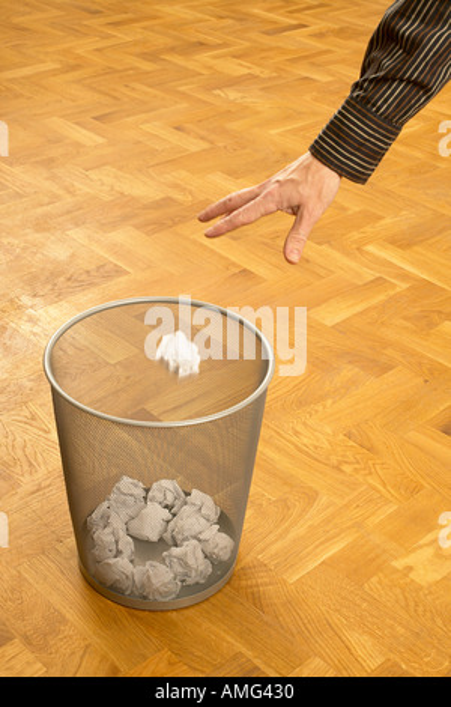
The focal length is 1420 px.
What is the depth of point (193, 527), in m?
1.966
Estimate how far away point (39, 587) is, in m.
1.992
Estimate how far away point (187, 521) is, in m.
1.963
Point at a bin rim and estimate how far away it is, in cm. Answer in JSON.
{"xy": [158, 423], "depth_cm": 180.3}
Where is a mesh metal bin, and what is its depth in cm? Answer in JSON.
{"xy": [158, 446], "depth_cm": 187.5}
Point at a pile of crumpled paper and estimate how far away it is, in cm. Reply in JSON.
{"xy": [154, 527], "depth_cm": 197.0}
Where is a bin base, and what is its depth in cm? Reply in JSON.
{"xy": [157, 603], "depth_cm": 195.5}
